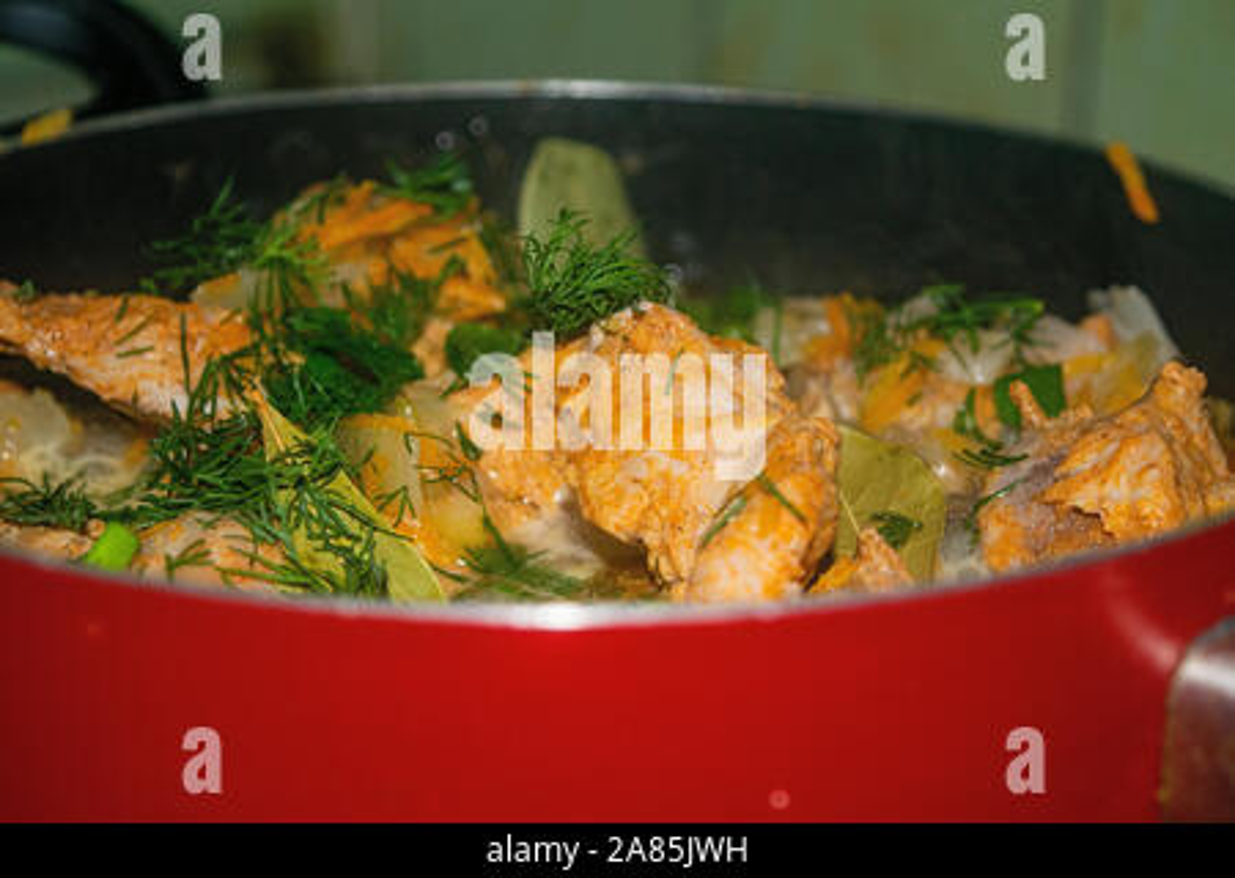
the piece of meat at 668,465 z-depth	39.9 cm.
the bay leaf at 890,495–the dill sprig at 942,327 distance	10.3 cm.
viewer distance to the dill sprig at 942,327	51.6 cm.
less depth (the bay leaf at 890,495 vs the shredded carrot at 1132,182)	The bay leaf.
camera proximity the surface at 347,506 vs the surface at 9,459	The surface at 347,506.
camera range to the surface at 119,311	45.5 cm.
